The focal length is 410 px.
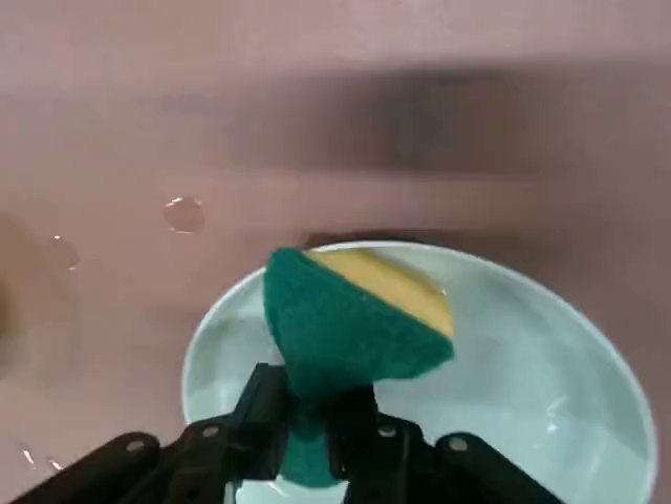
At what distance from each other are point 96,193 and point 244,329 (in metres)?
0.09

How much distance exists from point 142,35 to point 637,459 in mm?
228

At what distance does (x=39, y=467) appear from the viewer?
27.0cm

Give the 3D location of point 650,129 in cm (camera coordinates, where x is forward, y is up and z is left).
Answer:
(11.6, 3.7, -9.0)

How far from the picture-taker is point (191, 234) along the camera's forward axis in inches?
6.62

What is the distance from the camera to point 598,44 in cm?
11.2

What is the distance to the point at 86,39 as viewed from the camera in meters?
0.15

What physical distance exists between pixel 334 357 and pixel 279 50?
10.1cm

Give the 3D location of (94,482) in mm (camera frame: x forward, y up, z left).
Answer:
(83, -47, 51)

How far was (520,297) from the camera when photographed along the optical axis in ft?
0.45

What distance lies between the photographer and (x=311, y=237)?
15.5 cm

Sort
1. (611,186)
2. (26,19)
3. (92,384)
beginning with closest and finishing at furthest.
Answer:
(611,186) → (26,19) → (92,384)

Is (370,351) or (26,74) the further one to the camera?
(26,74)

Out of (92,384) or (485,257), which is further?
(92,384)

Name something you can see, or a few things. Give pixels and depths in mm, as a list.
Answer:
- IKEA plate (546,369): 150 mm
- sponge (346,327): 126 mm

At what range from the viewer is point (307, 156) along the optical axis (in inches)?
5.66

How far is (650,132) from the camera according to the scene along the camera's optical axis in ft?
0.38

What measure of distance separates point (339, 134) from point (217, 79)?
47mm
